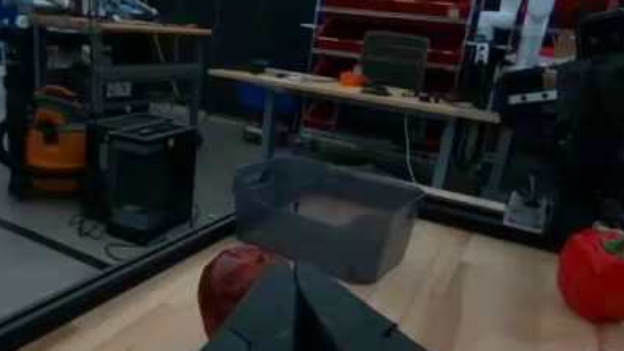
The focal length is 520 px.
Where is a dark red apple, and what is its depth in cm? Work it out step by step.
Position in the image: (234, 269)
Edge pixels: (200, 310), (259, 247)
Apparent span = sqrt((259 - 200)^2 + (310 - 247)^2) = 86 px
Physical span ≈ 6.3 cm
Depth = focal length * physical span / apparent span = 520 * 6.3 / 86 = 38.1 cm
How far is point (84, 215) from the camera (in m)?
2.73
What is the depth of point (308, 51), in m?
3.83
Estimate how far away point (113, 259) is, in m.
2.30
